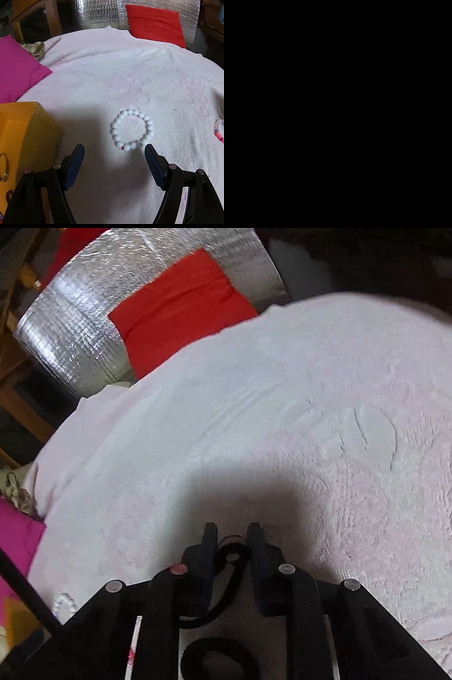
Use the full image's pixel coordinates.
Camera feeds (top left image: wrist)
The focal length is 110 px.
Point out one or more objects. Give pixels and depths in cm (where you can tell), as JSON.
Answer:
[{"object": "white bead bracelet", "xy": [132, 131]}, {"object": "gold bangle", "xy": [2, 167]}, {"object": "pale pink towel", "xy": [148, 82], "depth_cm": 20.7}, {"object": "orange box", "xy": [17, 138]}]

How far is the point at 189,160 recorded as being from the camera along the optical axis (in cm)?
10.9

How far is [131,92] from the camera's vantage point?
7.58 inches

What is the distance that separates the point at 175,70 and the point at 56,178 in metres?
0.327

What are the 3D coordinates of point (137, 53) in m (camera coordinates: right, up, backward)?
(0.088, 0.207, -0.325)

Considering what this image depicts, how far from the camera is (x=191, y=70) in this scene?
0.810 ft

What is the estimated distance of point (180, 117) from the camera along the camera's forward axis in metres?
0.153

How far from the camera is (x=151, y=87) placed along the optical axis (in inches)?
7.85

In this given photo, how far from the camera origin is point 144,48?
355mm

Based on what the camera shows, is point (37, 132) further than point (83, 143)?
No

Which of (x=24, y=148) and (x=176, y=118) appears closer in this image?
(x=24, y=148)

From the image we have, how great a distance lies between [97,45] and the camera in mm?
351

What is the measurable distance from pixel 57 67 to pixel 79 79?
0.575ft

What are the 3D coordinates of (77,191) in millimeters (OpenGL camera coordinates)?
(-43, -96, -97)

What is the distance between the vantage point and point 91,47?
35.0 centimetres

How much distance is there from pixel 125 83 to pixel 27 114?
0.189 metres

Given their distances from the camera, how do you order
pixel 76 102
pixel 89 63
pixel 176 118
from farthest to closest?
pixel 89 63 → pixel 76 102 → pixel 176 118

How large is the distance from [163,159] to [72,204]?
119 millimetres
